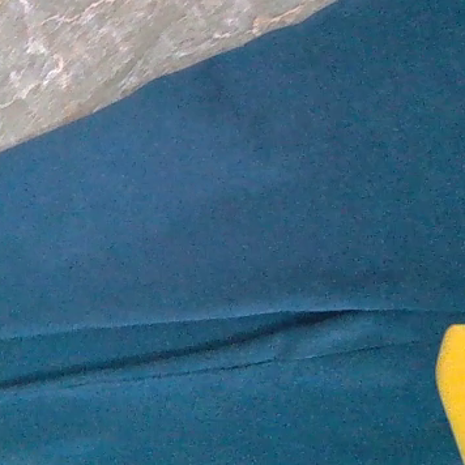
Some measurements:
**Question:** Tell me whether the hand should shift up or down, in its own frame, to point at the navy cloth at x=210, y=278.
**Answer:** down

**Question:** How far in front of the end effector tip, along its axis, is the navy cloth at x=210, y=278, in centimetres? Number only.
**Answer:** 10.5

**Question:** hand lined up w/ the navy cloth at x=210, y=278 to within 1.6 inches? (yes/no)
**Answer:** no

